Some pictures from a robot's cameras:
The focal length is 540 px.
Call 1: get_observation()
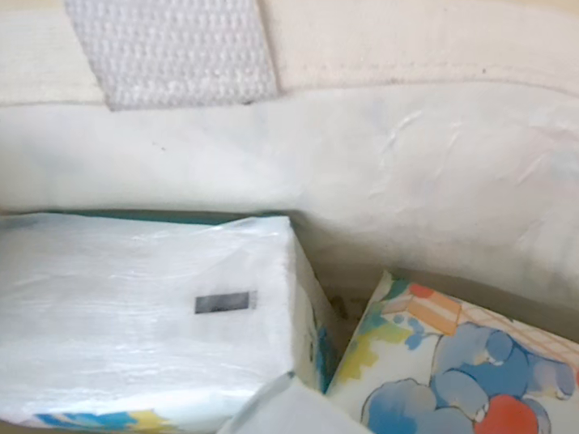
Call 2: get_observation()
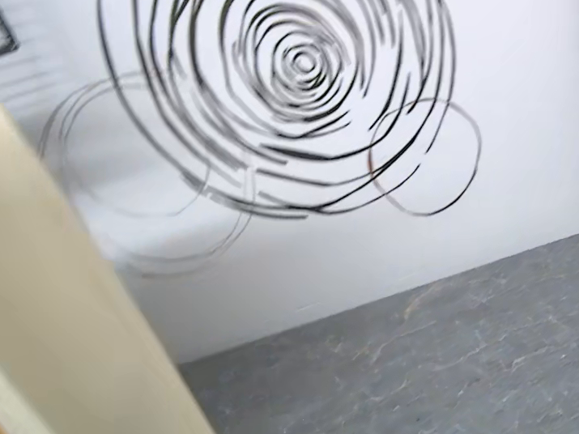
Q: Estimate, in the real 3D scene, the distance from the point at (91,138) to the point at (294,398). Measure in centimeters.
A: approximately 31.1 cm
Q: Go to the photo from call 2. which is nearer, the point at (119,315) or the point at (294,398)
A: the point at (119,315)
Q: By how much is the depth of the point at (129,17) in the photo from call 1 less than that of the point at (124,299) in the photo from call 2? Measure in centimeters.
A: 18.6 cm
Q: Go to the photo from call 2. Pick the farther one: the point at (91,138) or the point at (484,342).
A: the point at (91,138)
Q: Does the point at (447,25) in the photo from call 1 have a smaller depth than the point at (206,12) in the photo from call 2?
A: yes
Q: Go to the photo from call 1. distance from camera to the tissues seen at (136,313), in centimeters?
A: approximately 17.2 cm
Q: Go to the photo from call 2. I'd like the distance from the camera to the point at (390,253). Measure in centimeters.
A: approximately 60.6 cm
